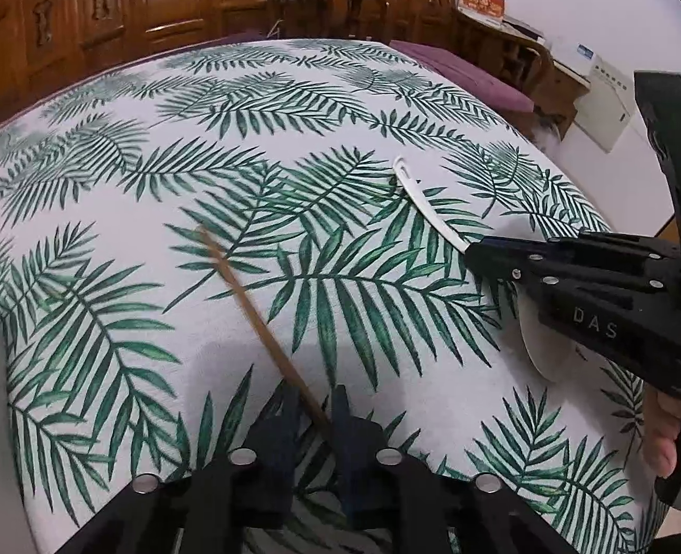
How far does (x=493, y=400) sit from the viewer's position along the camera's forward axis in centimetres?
13.8

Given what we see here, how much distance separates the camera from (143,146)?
218 mm

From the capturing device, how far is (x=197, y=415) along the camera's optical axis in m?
0.11

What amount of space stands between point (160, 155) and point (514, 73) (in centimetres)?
129.0

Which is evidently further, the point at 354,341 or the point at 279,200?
the point at 279,200

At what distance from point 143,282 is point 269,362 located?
0.08 meters

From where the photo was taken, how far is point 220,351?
0.434 ft

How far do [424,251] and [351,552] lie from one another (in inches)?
6.31

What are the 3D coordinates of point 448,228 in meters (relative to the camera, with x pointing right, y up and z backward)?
(0.070, 0.033, -0.200)

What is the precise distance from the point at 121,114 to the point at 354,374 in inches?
13.84

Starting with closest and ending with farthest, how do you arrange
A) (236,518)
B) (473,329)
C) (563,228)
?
(236,518), (473,329), (563,228)

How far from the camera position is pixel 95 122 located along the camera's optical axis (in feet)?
0.81

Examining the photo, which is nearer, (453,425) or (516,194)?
(453,425)

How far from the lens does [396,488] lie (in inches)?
2.44

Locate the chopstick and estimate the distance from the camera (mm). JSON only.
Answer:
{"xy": [254, 316], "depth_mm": 145}

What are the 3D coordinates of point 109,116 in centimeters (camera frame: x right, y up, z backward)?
(-24.8, 19.1, -25.6)

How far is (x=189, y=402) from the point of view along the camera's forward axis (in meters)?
0.12

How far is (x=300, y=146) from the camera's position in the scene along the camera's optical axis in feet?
0.76
